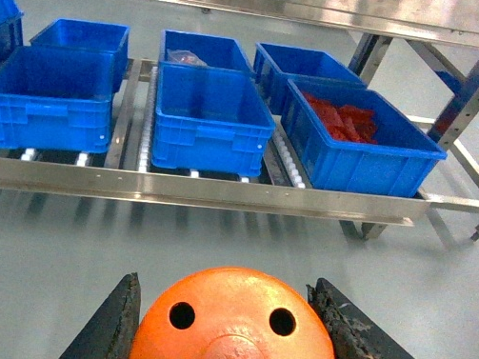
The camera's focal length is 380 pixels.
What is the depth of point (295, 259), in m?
1.367
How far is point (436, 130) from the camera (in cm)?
123.0
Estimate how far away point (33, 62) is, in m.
1.320
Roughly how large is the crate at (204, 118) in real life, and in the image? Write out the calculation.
Physical size ~ 32.2 cm
Edges: (156, 114), (273, 126)
Size in the image = sqrt((273 - 156)**2 + (126 - 114)**2) = 118 px
